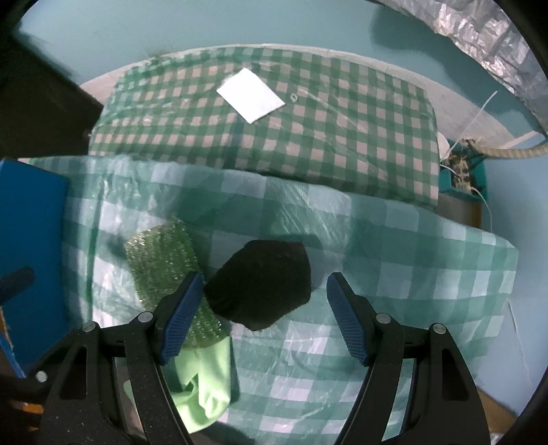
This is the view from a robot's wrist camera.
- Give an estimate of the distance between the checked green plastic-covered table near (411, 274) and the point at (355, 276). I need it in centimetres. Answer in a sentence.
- The direct distance between the checked green plastic-covered table near (411, 274) and the point at (355, 276) works out to 5.5 cm.
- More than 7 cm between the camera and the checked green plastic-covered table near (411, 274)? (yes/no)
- yes
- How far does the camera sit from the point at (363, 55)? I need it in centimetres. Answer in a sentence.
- From where the picture was taken, the point at (363, 55) is about 44.4 cm away.
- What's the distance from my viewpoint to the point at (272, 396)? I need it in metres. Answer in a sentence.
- Seen from the camera, the point at (272, 396) lies at a depth of 0.146 m.
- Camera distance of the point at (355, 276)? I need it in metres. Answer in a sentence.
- Relative to the camera, the point at (355, 276) sits at a depth of 0.151 m.
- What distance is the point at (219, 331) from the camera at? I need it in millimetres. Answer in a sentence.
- The camera is separated from the point at (219, 331) by 146 mm.
